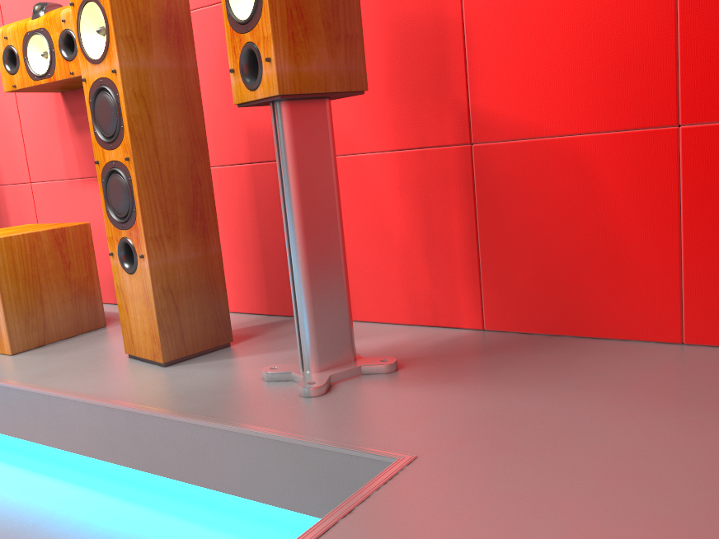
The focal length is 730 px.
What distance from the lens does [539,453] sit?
121 centimetres

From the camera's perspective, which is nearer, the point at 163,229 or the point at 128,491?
the point at 128,491

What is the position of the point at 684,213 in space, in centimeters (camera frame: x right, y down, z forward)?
(73, -12, 165)

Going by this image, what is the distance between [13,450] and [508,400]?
149 centimetres

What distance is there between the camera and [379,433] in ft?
4.44

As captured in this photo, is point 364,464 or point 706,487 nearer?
point 706,487

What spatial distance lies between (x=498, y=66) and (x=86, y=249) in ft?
4.76

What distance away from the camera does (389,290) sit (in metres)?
2.13

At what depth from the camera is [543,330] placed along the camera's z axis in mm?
1890

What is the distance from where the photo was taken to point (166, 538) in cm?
154

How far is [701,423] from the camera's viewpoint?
127 cm

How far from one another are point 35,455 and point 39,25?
1.39m

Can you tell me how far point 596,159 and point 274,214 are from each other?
1022mm

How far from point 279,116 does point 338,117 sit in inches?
21.7

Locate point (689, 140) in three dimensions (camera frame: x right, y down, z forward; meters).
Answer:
(0.72, -0.28, 1.61)

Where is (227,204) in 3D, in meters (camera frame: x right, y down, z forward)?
(-0.44, -0.21, 2.43)

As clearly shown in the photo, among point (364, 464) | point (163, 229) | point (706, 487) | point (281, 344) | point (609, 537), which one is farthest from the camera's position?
point (281, 344)

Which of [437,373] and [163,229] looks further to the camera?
[163,229]

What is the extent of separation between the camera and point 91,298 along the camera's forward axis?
95.8 inches

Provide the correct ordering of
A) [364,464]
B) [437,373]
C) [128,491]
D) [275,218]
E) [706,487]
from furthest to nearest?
1. [275,218]
2. [128,491]
3. [437,373]
4. [364,464]
5. [706,487]

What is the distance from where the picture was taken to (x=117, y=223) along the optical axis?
195 cm

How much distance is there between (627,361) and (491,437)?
1.64 ft

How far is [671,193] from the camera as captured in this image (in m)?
1.66
